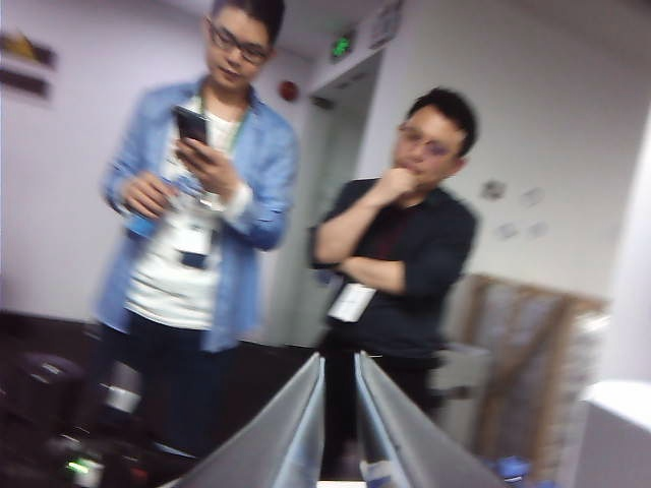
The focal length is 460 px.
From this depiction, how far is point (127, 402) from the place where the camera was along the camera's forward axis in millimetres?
508

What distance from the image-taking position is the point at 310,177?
3.160 m

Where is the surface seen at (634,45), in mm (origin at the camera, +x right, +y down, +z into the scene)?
(1445, -943, 2203)

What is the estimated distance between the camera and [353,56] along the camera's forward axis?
8.278ft

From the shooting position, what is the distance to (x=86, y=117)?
9.103ft

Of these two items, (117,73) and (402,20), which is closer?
(402,20)

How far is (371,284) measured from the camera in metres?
1.076

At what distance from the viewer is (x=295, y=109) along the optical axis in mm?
3177

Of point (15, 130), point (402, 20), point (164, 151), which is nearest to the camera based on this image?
point (164, 151)

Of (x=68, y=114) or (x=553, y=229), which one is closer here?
(x=553, y=229)

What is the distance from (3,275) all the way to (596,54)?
339.1 centimetres

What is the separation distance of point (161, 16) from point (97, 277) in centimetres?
165.4

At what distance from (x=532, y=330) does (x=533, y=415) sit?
335 millimetres

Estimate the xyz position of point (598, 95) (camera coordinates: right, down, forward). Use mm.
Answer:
(1248, -690, 2170)

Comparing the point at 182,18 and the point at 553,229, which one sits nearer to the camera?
the point at 553,229

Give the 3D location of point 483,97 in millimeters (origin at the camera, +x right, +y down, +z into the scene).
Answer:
(647, -619, 1972)

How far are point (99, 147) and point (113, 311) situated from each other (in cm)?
212.3

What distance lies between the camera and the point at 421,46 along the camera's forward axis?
1.859 metres

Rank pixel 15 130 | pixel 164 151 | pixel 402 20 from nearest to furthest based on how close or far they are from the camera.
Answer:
pixel 164 151, pixel 402 20, pixel 15 130

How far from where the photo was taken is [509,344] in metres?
1.899

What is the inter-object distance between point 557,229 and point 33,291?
295.7 centimetres

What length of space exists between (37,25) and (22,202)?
1.009 m

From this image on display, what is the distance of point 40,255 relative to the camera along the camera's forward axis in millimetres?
2802
